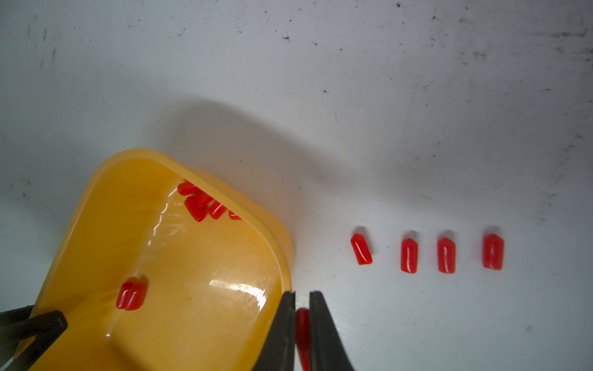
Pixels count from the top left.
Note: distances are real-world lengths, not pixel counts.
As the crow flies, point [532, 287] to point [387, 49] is 20.7 cm.
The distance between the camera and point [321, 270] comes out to 18.2 cm.
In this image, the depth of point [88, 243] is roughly 16.5 cm.
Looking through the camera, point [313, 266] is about 18.3 cm away.
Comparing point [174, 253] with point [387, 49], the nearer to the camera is point [387, 49].
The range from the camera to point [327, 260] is 18.1 cm.
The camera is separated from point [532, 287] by 15.8 cm.
